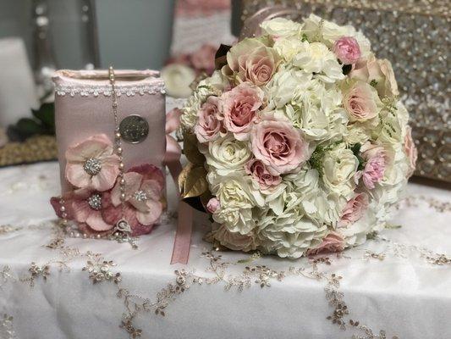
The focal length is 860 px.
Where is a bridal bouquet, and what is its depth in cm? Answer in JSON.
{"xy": [296, 141], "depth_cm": 88.8}
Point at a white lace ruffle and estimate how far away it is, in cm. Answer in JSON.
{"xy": [107, 90], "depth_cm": 97.5}
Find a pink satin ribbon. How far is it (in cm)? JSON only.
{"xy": [174, 173], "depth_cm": 104.9}
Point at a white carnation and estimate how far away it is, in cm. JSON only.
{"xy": [318, 62], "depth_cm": 91.3}
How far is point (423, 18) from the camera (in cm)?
112.7
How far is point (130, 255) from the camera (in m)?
0.97
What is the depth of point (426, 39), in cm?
113.2
